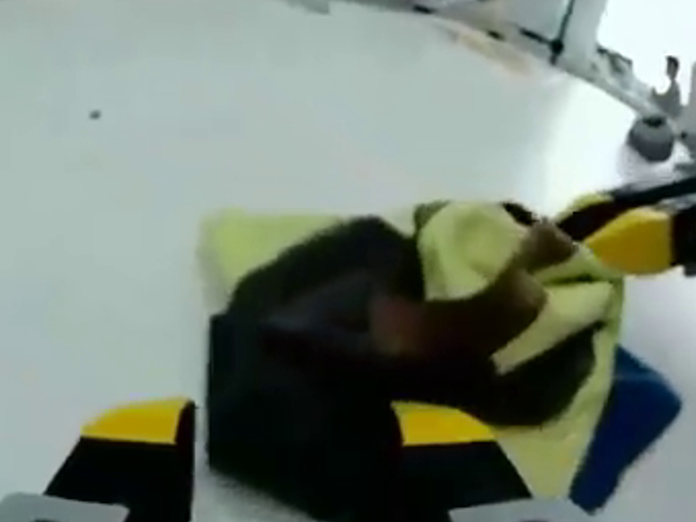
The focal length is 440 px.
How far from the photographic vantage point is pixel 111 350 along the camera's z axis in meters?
0.139

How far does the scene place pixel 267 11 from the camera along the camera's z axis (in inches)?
28.74

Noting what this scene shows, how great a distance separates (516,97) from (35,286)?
2.640 ft

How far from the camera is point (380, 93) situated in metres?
0.471

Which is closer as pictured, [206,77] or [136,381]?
[136,381]

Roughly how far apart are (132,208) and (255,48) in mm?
372

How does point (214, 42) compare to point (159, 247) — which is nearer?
point (159, 247)

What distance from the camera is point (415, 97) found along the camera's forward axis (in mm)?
504

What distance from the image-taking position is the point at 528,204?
35.0cm

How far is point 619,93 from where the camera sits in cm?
282.8

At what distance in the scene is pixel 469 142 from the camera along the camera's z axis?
429 mm

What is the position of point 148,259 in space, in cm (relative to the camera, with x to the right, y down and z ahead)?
(-8.7, 0.1, 17.8)

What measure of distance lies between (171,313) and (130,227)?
2.25 inches

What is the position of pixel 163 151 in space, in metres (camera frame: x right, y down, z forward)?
(-0.115, -0.068, 0.249)

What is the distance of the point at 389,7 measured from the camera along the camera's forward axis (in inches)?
54.11

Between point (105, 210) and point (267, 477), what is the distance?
0.151m

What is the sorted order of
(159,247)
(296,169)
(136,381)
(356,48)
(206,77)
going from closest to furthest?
(136,381) < (159,247) < (296,169) < (206,77) < (356,48)
